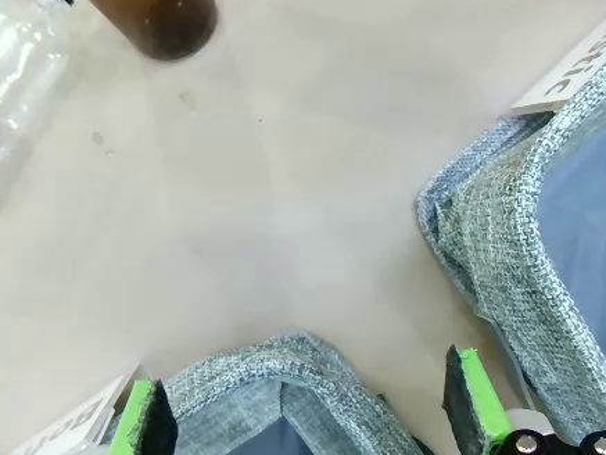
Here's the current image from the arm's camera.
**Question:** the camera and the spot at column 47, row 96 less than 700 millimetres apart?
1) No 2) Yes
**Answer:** 2

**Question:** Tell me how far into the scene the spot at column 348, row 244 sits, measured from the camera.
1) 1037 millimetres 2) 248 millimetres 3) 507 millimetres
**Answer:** 2

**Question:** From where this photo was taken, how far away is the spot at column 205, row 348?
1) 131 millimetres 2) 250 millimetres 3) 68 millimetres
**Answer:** 2

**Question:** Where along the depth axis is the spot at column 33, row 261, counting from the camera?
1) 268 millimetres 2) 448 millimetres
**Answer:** 1

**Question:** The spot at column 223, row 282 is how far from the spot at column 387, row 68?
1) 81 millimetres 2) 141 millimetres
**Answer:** 2

